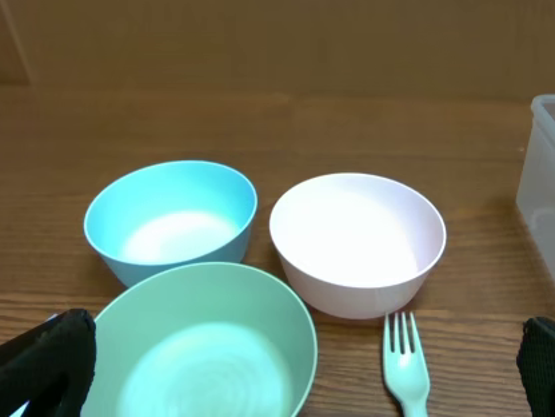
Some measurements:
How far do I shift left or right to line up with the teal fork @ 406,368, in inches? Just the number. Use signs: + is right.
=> 2.2
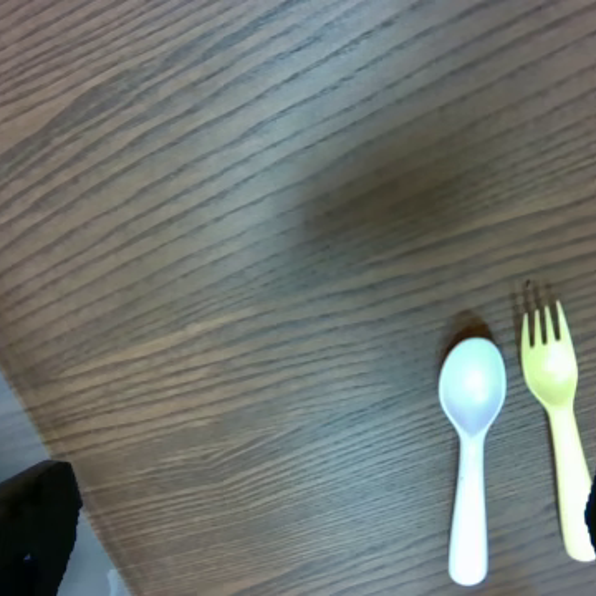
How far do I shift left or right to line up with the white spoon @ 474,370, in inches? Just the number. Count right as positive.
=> 2.8
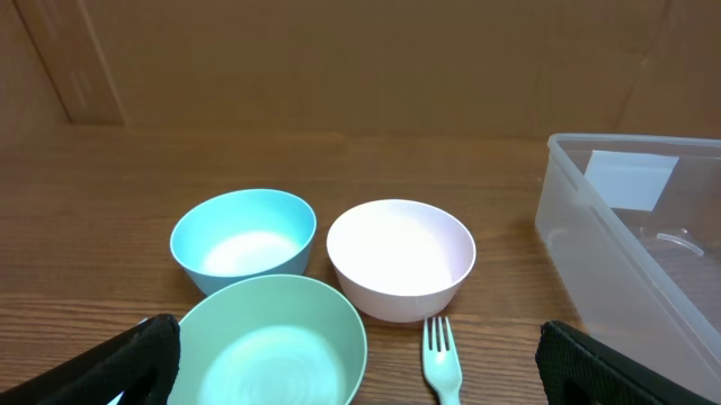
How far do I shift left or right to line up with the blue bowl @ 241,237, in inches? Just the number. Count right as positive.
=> -4.6
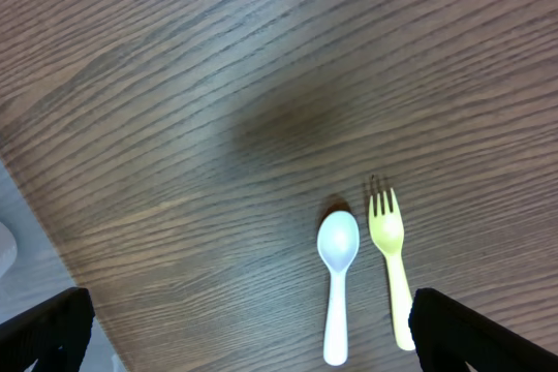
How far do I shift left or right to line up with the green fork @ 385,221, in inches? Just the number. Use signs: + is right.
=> 4.2
